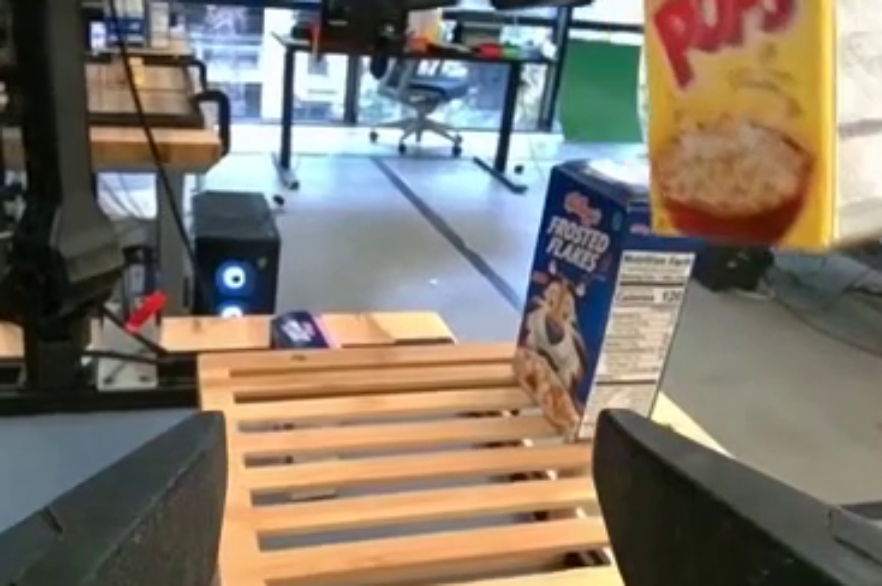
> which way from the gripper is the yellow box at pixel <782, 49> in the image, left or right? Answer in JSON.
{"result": "right"}
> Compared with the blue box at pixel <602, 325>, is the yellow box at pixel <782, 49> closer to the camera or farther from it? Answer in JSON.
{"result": "closer"}
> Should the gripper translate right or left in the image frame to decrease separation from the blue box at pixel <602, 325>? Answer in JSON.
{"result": "right"}
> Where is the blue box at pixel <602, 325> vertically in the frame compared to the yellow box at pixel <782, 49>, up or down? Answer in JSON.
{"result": "down"}
